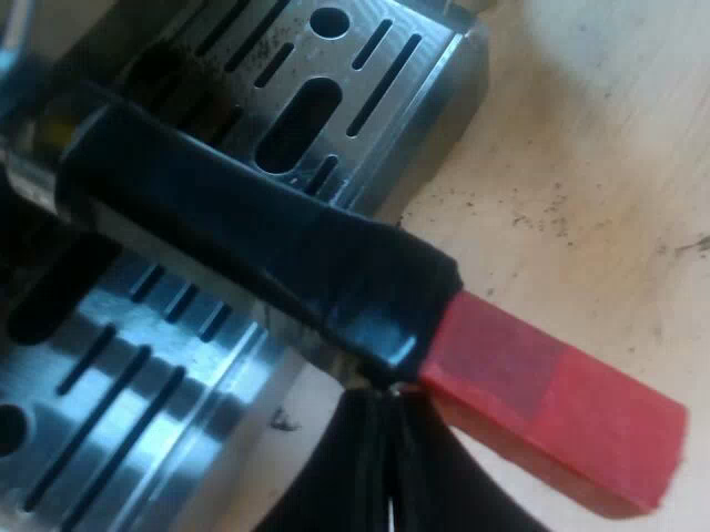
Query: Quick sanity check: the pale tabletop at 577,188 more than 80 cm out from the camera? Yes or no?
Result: no
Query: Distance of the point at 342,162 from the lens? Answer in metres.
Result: 0.285 m
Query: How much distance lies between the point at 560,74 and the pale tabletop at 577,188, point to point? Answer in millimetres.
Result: 78 mm
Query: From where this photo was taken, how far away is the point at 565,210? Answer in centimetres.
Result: 36.5 cm
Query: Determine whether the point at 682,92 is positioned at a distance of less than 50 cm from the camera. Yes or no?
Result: yes
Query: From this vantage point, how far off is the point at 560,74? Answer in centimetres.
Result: 40.2 cm
